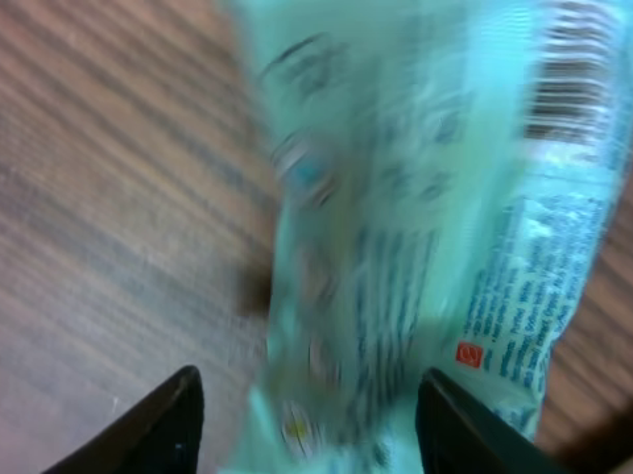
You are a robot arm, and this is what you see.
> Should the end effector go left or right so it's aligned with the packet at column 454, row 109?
right
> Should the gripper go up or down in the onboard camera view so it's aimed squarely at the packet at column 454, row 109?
up
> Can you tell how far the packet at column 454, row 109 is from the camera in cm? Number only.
8.7
